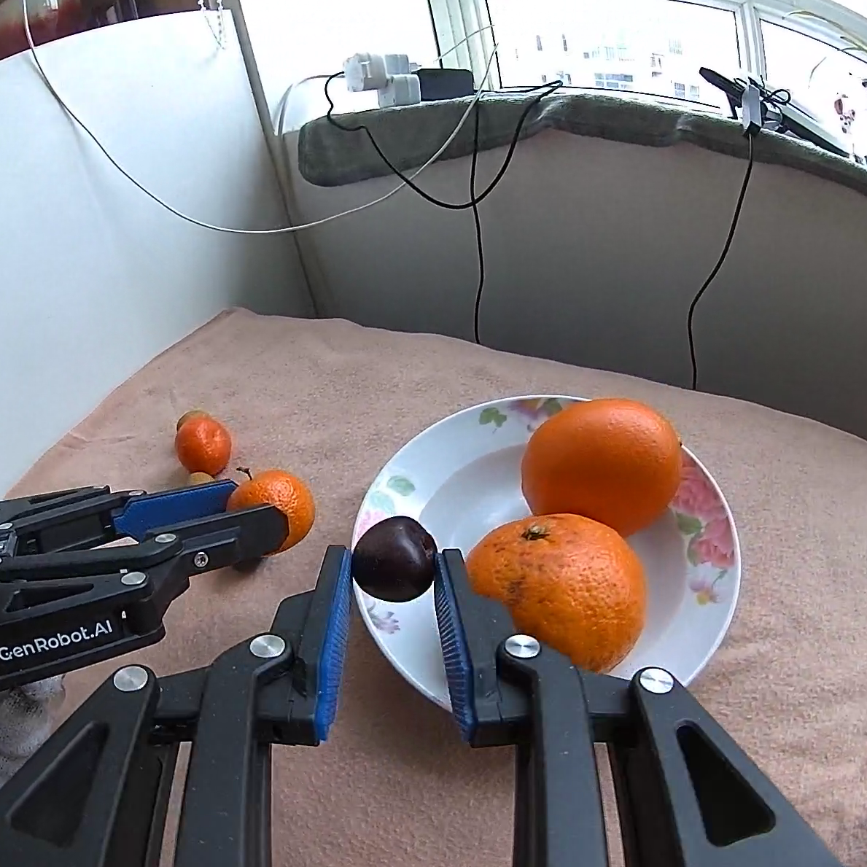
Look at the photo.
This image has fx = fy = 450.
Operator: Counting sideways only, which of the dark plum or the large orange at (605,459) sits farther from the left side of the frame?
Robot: The large orange.
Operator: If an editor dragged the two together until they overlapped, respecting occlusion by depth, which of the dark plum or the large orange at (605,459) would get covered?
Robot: The large orange.
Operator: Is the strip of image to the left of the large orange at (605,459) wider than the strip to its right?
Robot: Yes.
